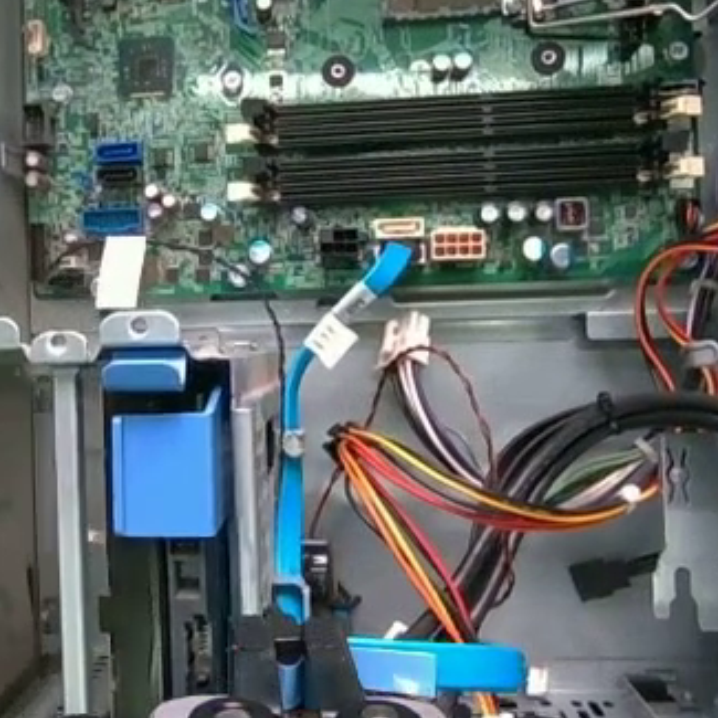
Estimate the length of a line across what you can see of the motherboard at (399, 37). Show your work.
Physical span ≈ 24.1 cm
Edge pixels: (25, 37), (694, 37)
Span in pixels = 694 − 25 = 669 px
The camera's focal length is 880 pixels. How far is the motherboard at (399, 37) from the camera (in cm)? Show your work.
Distance = focal length × physical span ÷ span in pixels = 880 × 24.1 ÷ 669 = 31.7 cm
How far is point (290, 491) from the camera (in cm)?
26.0
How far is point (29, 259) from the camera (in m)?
0.337
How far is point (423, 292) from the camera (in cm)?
32.2
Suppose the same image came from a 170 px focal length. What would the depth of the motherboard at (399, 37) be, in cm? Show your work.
Distance = focal length × physical span ÷ span in pixels = 170 × 24.1 ÷ 669 = 6.1 cm
